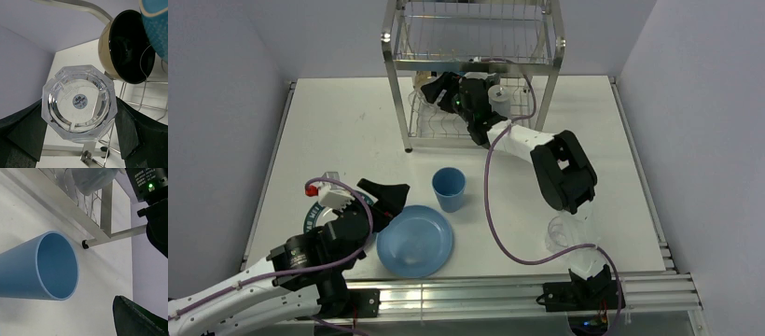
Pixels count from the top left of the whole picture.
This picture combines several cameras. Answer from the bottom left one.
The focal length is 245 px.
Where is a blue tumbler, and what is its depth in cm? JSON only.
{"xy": [33, 275], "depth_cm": 27.6}
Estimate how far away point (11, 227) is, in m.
0.428
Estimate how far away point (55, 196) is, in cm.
44.7
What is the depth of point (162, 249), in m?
0.330
